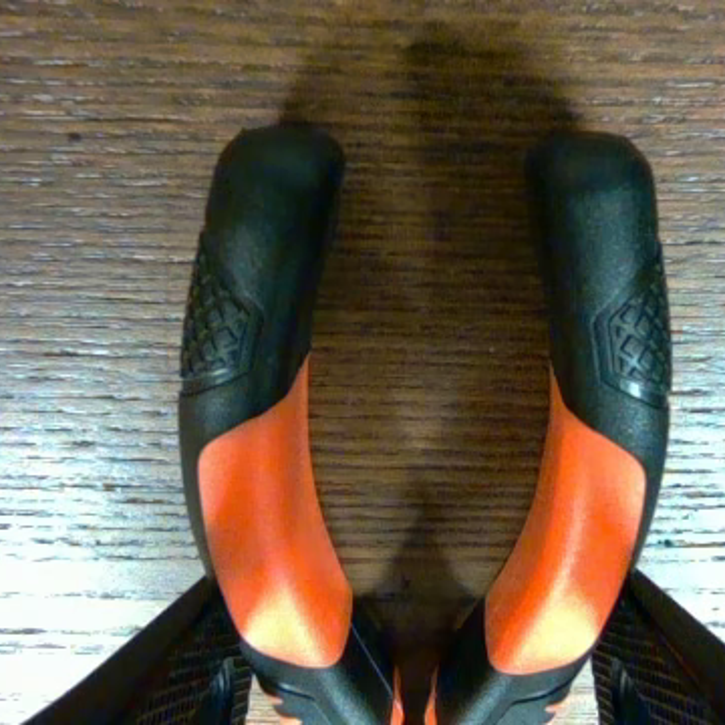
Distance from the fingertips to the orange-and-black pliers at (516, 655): three centimetres.
